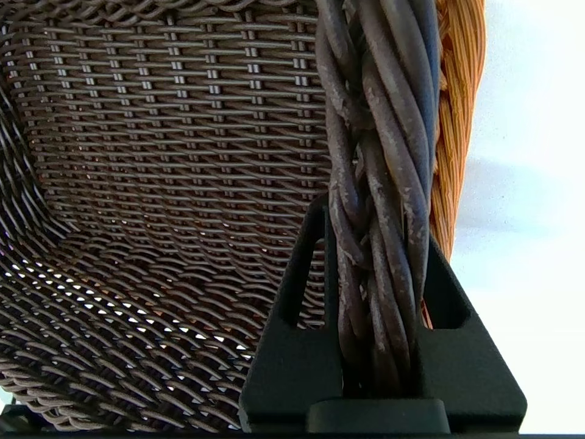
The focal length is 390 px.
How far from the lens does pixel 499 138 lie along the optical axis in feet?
0.717

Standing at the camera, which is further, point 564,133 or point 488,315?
point 488,315

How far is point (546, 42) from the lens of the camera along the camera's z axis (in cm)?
19.1

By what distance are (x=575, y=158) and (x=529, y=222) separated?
4.5 centimetres

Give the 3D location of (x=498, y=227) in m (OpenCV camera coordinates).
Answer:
(0.129, 0.005, 0.238)

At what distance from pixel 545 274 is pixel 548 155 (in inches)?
2.99

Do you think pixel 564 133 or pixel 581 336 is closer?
pixel 564 133

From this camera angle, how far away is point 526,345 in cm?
25.8

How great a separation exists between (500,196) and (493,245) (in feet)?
0.109

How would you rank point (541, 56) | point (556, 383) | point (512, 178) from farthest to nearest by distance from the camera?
point (556, 383)
point (512, 178)
point (541, 56)

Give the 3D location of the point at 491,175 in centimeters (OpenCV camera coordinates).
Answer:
(12.0, -2.7, 22.8)

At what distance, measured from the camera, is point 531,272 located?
0.782 feet

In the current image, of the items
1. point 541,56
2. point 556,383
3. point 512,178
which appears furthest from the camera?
point 556,383

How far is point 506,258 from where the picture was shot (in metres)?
0.243

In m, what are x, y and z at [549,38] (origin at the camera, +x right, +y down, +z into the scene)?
(0.130, -0.092, 0.190)

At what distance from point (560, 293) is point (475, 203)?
7.8 cm

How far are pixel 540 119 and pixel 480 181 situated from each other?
0.047 meters

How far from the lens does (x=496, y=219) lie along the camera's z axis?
0.778 ft

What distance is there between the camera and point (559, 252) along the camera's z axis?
0.226m

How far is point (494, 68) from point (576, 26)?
0.040m

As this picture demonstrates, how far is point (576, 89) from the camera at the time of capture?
19.2 cm

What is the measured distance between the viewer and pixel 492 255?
0.811 feet

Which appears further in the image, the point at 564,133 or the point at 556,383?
the point at 556,383
